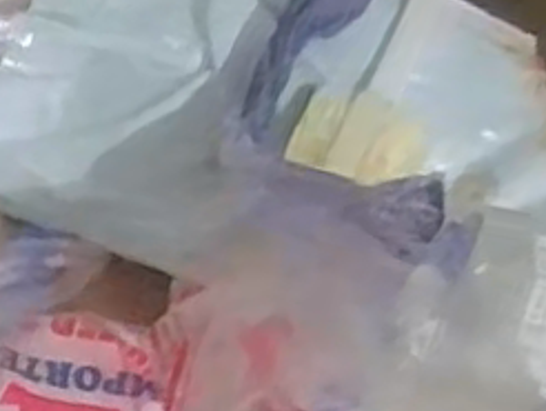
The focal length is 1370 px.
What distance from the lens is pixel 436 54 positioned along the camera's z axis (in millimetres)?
580

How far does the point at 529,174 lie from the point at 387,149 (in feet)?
0.217

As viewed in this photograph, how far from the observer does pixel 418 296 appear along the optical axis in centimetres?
40.5

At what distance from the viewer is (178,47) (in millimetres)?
554

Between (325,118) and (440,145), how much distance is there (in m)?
0.056

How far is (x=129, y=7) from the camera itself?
0.568 m

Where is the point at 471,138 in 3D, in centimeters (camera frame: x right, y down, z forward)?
(7.9, -2.6, 55.8)

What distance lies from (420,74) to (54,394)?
22.1 centimetres

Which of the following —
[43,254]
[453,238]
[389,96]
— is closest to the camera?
[453,238]

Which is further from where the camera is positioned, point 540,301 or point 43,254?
point 43,254

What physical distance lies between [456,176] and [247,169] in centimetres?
11.6

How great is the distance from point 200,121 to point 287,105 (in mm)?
34

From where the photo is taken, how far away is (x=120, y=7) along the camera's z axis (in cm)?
56.8

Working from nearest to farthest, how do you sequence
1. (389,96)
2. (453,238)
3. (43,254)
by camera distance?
(453,238)
(43,254)
(389,96)

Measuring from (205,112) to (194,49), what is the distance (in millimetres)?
30

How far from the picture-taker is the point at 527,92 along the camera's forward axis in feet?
1.875

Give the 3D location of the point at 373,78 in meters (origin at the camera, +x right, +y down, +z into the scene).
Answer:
(0.041, -0.051, 0.568)

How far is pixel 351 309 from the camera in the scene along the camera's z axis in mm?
442

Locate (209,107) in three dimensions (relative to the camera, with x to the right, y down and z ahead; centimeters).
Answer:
(-2.5, -3.8, 53.7)

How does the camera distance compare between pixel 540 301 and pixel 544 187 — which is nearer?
pixel 540 301

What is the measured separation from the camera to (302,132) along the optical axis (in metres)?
0.527

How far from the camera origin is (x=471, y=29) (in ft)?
1.932

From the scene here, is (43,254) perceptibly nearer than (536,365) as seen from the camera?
No
